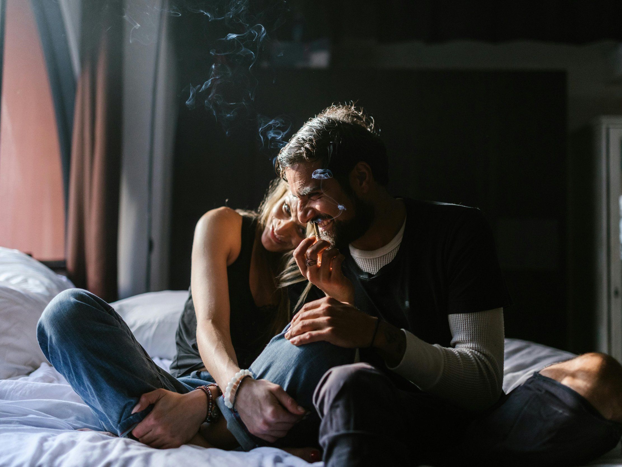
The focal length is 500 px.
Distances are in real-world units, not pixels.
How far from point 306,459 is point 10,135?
2.40 meters

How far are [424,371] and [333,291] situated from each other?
0.35 m

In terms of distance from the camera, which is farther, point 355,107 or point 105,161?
point 355,107

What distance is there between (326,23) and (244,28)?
3.65 ft

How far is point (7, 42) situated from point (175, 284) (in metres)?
1.59

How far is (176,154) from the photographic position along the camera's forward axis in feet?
10.5

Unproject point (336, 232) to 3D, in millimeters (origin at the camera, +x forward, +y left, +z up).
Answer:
(1215, -61, 3)

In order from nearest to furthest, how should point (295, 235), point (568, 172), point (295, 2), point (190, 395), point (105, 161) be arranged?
point (190, 395)
point (295, 235)
point (105, 161)
point (295, 2)
point (568, 172)

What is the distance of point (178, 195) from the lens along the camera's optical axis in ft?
10.6

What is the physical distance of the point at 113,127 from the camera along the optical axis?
250 cm

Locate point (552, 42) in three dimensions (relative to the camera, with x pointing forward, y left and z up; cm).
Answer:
(309, -148, 117)

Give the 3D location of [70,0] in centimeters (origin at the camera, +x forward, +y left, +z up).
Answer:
(255, 122, 118)

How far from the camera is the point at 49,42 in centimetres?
270

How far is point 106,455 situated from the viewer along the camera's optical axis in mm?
868

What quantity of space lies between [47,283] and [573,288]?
11.3ft

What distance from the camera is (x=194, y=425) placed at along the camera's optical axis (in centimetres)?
102

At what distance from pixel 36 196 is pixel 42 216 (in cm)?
13

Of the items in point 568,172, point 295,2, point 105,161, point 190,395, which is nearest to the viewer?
point 190,395

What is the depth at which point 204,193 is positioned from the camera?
3.22 metres

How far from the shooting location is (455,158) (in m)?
3.24

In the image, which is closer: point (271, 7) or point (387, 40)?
point (271, 7)

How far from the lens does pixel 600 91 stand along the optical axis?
12.3 ft

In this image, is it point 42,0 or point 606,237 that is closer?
point 42,0
